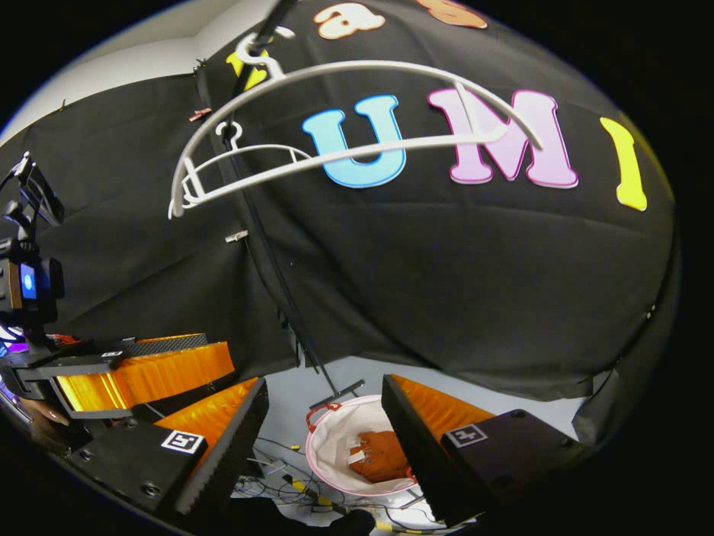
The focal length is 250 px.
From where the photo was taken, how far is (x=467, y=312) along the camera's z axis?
0.724m

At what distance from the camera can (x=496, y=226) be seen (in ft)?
1.756

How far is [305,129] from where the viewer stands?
0.591m

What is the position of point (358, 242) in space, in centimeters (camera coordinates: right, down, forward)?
(0.6, -9.0, 76.7)

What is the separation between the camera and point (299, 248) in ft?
2.994

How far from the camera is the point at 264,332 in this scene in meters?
1.107

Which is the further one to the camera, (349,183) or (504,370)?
(504,370)

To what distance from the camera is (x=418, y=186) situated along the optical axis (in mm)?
573

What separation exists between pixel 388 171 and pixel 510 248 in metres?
0.390

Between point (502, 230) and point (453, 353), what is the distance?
1.908 feet

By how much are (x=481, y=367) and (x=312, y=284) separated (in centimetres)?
81.7

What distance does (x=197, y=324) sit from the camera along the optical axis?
2.664 ft

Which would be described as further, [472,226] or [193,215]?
[193,215]

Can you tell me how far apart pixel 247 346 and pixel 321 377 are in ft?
1.378

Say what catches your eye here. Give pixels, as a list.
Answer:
- clothing (382, 457)

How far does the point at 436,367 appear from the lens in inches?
41.58

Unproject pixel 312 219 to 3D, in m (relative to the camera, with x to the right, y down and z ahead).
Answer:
(-0.145, -0.184, 0.791)
